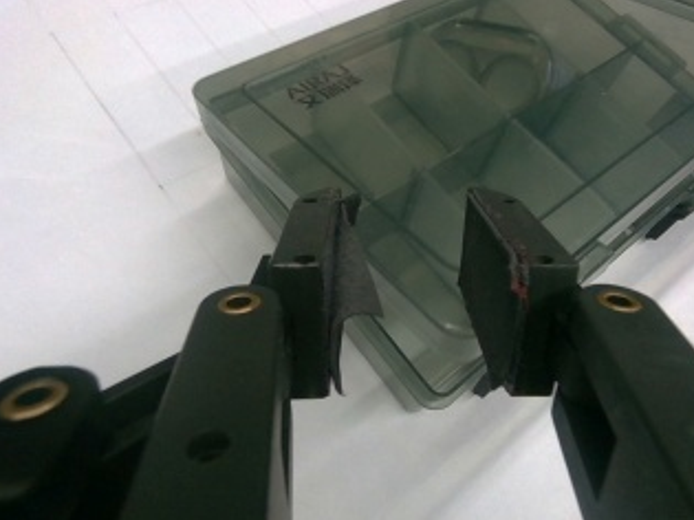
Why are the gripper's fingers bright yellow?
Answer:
They're black, not yellow.
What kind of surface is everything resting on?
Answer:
A white surface with faint lines
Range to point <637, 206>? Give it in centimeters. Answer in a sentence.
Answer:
Point <637, 206> is at a depth of 16.4 centimetres.
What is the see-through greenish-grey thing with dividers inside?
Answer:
It's a plastic organizer box with several compartments.
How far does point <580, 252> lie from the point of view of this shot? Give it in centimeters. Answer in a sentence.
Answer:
Judging by eye, point <580, 252> is 15.4 centimetres from the camera.
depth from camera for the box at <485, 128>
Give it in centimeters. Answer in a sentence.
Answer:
The box at <485, 128> sits 18.4 centimetres from the camera.
